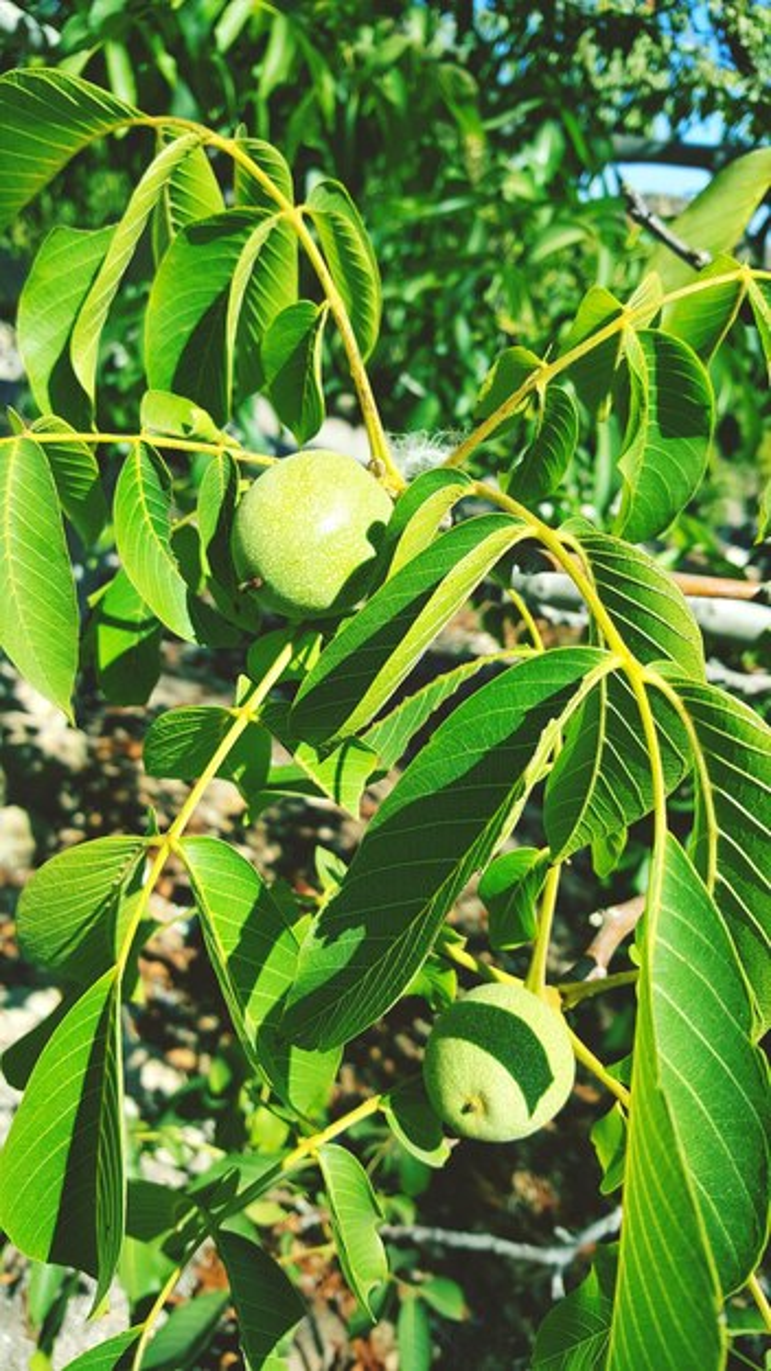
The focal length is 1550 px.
Prompt: More than 95 cm between the camera and the green walnut fruit @ (x=309, y=533)?
(A) No (B) Yes
Response: A

Prompt: Tell me how far into the scene the leaf stem @ (x=323, y=279) sits, measured from the camera.
(A) 21.4 cm (B) 43.2 cm
Response: B

Prompt: Please tell me the depth of the surface at (x=9, y=493) as seen from the camera.
(A) 20.7 cm (B) 38.6 cm (C) 71.8 cm (D) 133.6 cm
Response: B

Prompt: Quick one: the surface at (x=77, y=487) nearer the lens than the surface at (x=373, y=638)?
(A) Yes (B) No
Response: B

Prompt: distance from the surface at (x=77, y=487) to the green walnut fruit @ (x=309, y=533)?
(A) 13.3 cm (B) 7.1 cm
Response: B

Prompt: how far away is the surface at (x=369, y=509) from the camera in this shot
(A) 39.9 cm (B) 21.5 cm
Response: A

